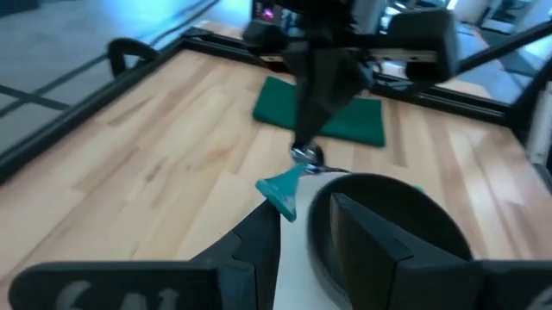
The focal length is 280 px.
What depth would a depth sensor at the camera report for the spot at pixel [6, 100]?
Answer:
~172.2 cm.
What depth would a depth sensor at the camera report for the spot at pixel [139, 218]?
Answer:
~31.4 cm.
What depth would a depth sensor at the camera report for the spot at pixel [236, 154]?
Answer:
~41.1 cm.
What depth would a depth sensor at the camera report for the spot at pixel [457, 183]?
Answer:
~43.1 cm.
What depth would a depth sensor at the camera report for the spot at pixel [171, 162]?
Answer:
~38.1 cm.
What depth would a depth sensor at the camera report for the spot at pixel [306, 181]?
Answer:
~35.7 cm.
